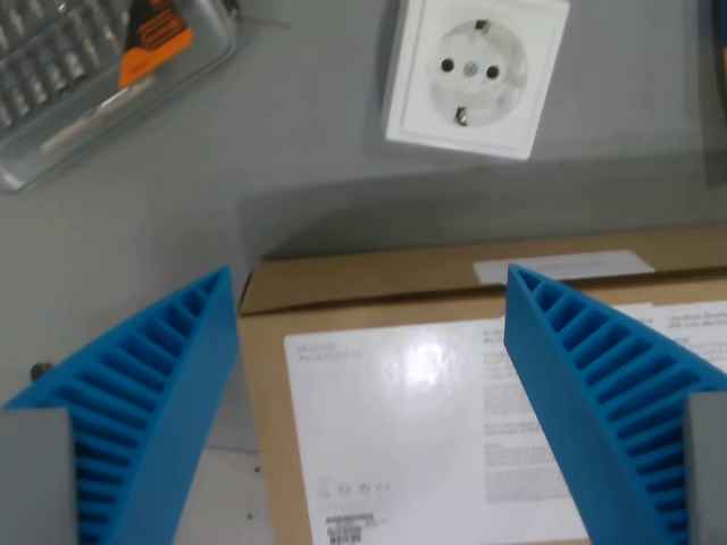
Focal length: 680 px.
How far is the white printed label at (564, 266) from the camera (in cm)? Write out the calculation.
Actual span: about 7.4 cm
Endpoints: (476, 273), (644, 261)
Apparent span = sqrt((644 - 476)^2 + (273 - 261)^2) = 168 px
Depth = focal length * actual span / apparent span = 680 * 7.4 / 168 = 30.0 cm
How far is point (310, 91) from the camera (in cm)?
31.9
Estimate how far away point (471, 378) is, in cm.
31.1
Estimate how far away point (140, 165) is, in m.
0.332
